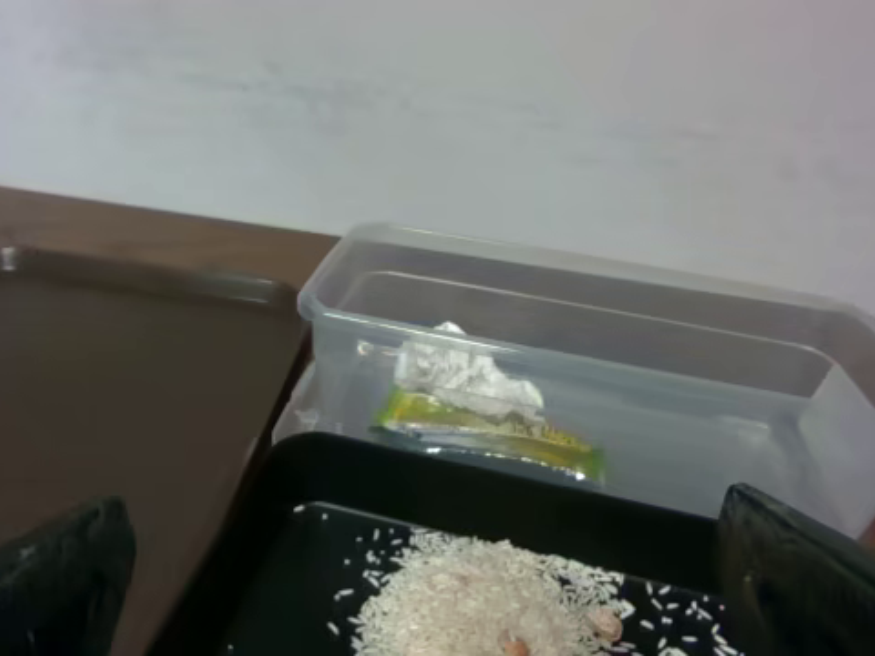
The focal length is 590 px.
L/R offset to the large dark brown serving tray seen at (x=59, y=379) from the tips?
Left: 9.0 inches
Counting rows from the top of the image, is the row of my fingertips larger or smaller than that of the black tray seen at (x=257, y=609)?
Smaller
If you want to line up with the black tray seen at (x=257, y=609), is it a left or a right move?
Left
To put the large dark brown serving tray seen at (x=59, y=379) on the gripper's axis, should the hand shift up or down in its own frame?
Down
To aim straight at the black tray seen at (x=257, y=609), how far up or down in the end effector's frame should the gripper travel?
Down: 5.9 inches
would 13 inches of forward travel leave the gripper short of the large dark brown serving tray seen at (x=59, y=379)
Nope
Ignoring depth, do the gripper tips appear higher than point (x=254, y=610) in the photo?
Yep
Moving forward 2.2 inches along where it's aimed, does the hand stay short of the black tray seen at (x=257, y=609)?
Yep
